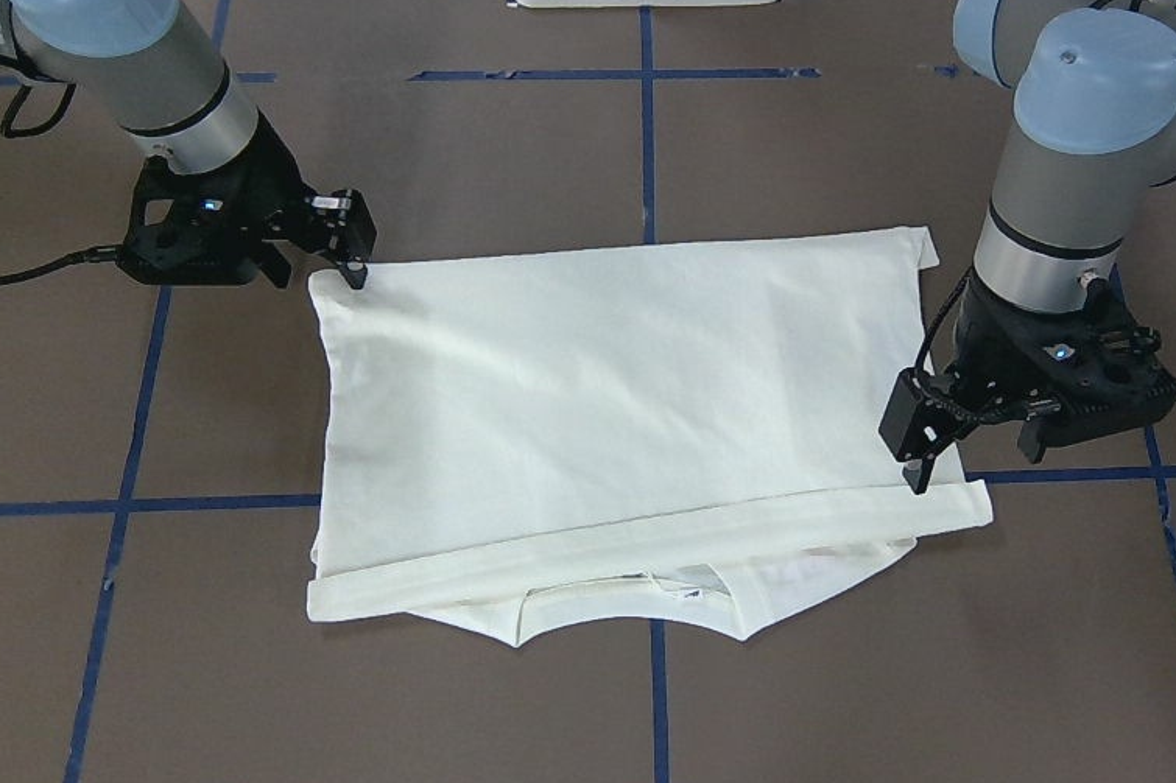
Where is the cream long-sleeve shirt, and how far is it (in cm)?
(521, 449), 82.9 cm
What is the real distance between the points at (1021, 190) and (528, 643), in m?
0.470
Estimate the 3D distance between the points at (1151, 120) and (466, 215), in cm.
59.0
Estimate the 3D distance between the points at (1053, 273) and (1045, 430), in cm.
8.5
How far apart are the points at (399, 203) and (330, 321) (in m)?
0.132
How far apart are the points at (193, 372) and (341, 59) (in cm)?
32.2
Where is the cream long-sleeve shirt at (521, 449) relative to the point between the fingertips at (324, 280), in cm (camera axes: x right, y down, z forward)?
16.7, 13.2, -4.2
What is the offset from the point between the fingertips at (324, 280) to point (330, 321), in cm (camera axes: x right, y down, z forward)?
1.1, 3.3, -1.6
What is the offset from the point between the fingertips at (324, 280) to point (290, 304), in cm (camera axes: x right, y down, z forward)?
-3.3, 1.8, 1.2
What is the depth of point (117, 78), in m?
0.614
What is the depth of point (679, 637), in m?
0.785
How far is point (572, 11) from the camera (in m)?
1.021
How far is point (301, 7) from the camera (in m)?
1.012
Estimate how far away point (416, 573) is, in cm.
78.2
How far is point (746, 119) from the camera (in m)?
0.979
